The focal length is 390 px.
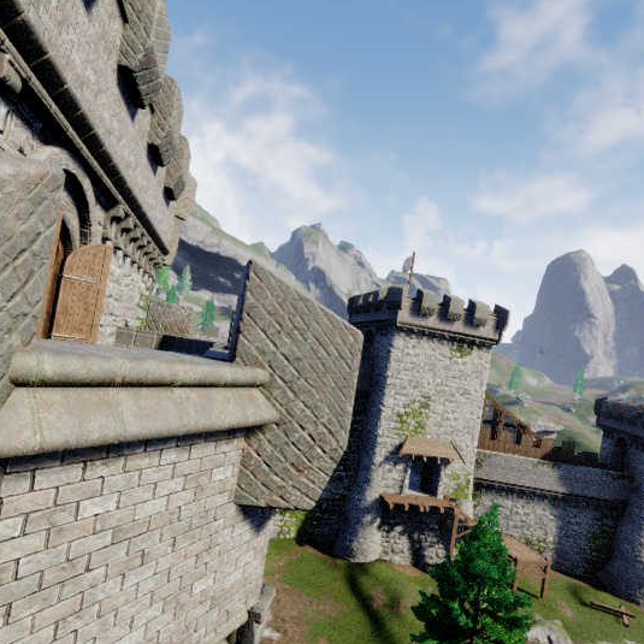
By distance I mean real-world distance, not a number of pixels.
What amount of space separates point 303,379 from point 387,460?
101ft

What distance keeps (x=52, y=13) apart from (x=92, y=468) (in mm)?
5744

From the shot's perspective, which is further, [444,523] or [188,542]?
[444,523]

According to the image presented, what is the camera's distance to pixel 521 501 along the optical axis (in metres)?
36.4

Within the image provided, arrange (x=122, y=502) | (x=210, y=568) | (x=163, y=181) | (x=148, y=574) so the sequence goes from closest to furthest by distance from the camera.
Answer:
1. (x=122, y=502)
2. (x=148, y=574)
3. (x=210, y=568)
4. (x=163, y=181)

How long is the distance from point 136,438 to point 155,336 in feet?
33.8

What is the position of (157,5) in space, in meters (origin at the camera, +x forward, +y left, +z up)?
(7.54, 3.13, 5.94)

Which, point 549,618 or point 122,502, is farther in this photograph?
point 549,618

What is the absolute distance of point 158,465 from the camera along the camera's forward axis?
2706mm

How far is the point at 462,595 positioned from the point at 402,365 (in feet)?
62.5

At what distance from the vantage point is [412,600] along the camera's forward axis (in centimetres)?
2609

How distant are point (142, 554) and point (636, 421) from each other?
46620 millimetres

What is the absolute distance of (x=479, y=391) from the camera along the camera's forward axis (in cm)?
3430

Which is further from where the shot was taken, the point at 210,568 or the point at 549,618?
the point at 549,618

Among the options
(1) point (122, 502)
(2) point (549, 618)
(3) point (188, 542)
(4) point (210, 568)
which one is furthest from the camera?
(2) point (549, 618)

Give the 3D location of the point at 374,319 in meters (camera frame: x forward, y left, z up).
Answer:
(35.12, -4.76, 0.05)

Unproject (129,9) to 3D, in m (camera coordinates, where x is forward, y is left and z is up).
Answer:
(7.40, 3.59, 5.77)

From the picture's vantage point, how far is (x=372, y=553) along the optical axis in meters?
30.5

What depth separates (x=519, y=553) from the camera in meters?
31.6

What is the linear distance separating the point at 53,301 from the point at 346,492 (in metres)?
31.8

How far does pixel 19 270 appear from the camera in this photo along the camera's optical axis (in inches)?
70.3

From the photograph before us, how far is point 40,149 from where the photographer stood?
5685 mm

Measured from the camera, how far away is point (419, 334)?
32980mm
